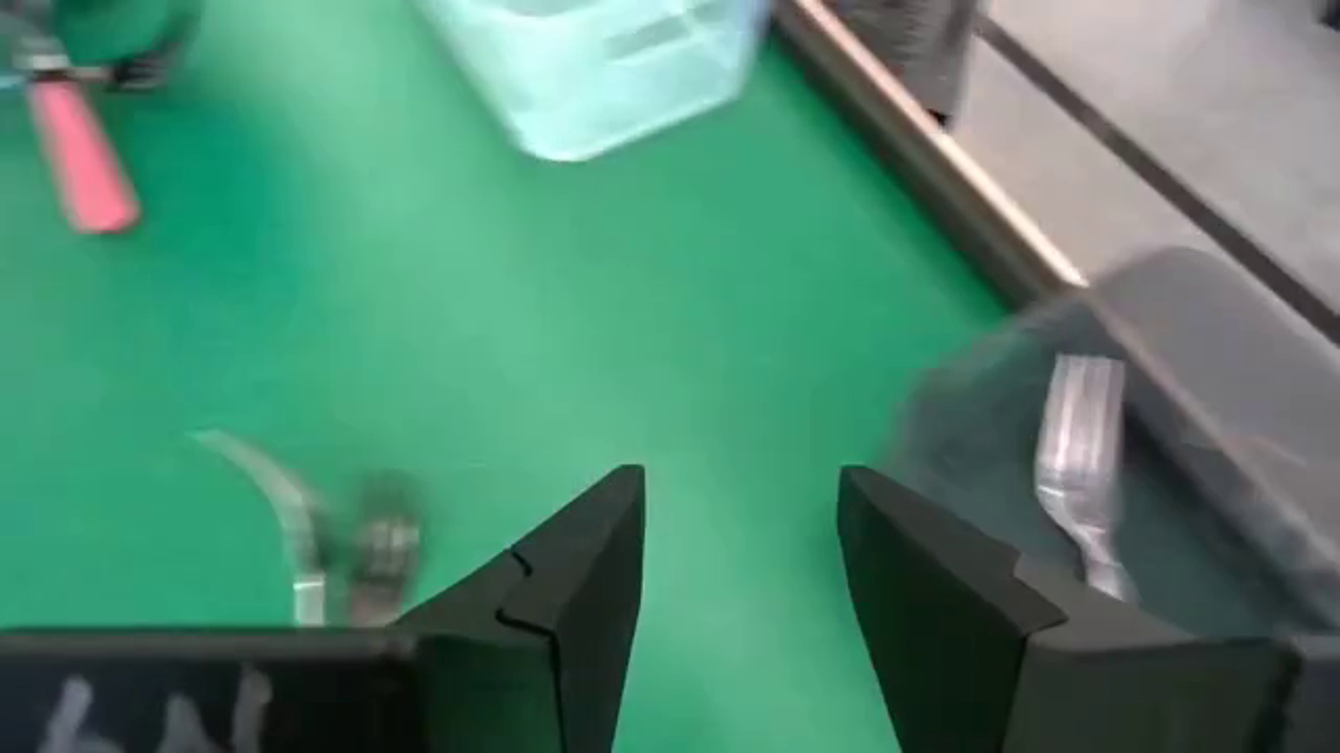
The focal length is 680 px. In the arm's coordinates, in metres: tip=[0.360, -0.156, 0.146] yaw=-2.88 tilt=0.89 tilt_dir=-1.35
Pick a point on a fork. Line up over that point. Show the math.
Fork: pixel (1079, 471)
Where the gripper would land: (690, 642)
Offset right in the image ≈ 0.116 m
Offset up in the image ≈ 0.041 m
Image right, in the arm's axes = (cos(yaw), sin(yaw)) = (cos(-2.88), sin(-2.88)) = (-0.966, -0.259)
Image up, in the arm's axes = (-sin(yaw), cos(yaw)) = (0.259, -0.966)
Move = offset right · image right + offset up · image up = 0.116 · (-0.966, -0.259) + 0.041 · (0.259, -0.966) = (-0.101, -0.070) m
New position = tip + move = (0.360, -0.156) + (-0.101, -0.070) = (0.259, -0.226) m
Distance to move = √((-0.101)² + (-0.070)²) = 0.123 m
Lined up before the move (within 0.02 m)? 0.123 ≥ 0.02, so no
